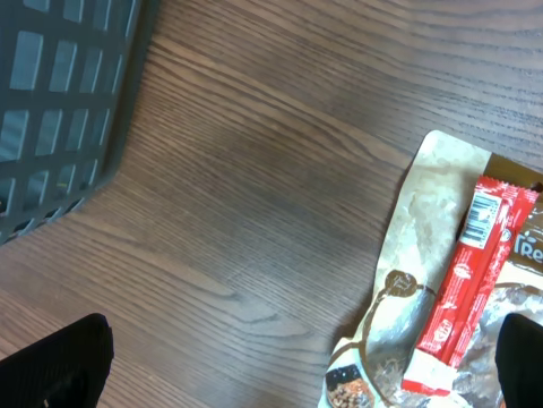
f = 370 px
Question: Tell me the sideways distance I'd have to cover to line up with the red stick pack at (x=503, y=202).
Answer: Right by 122mm.

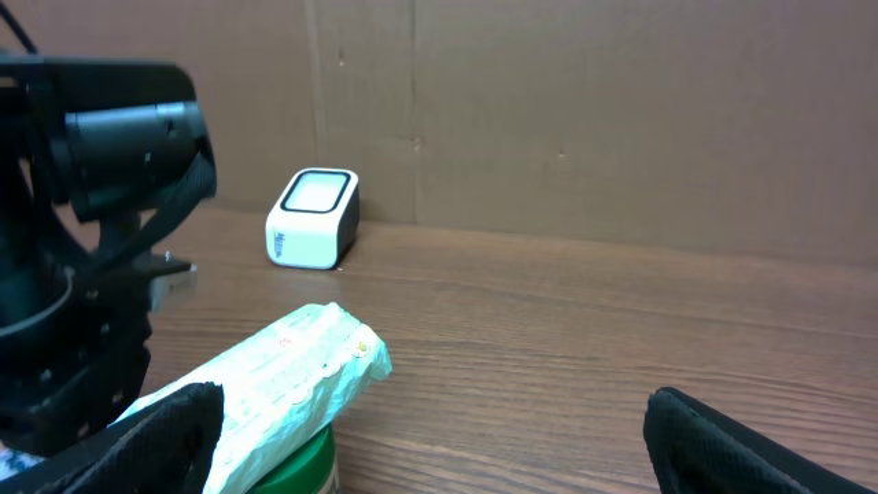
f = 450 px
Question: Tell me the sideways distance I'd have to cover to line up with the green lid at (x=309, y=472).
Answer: Left by 54mm.

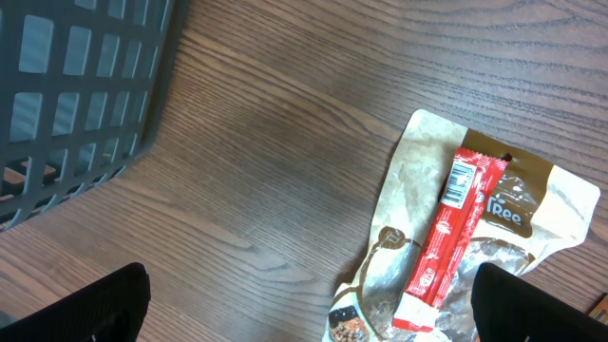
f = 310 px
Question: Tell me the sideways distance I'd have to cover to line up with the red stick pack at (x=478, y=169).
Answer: Right by 122mm.

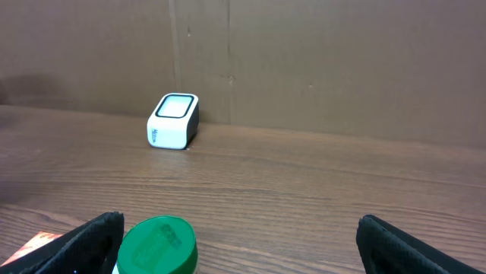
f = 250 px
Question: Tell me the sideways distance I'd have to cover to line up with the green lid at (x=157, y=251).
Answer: Left by 69mm.

